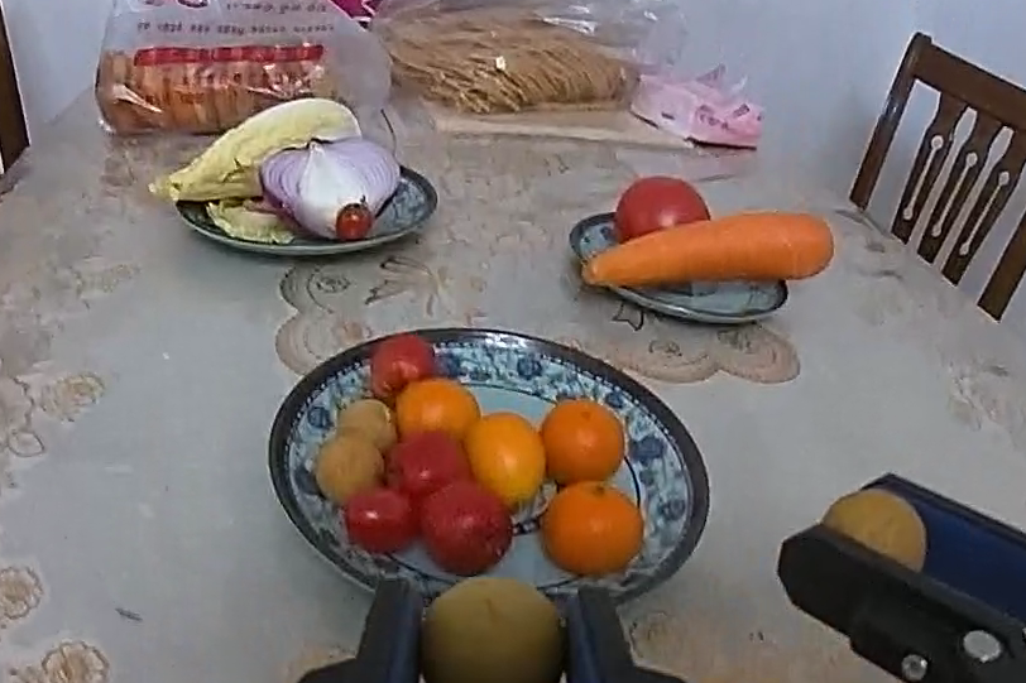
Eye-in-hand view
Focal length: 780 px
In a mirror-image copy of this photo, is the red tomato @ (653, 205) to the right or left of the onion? left
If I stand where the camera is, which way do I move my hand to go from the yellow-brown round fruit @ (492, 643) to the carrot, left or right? right
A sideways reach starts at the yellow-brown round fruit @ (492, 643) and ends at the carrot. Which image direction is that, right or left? right
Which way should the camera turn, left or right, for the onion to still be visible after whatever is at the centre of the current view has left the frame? left
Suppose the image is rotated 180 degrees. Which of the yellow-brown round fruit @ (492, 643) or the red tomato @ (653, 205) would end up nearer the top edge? the yellow-brown round fruit
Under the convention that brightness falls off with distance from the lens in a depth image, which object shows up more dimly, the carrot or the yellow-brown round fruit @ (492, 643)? the carrot
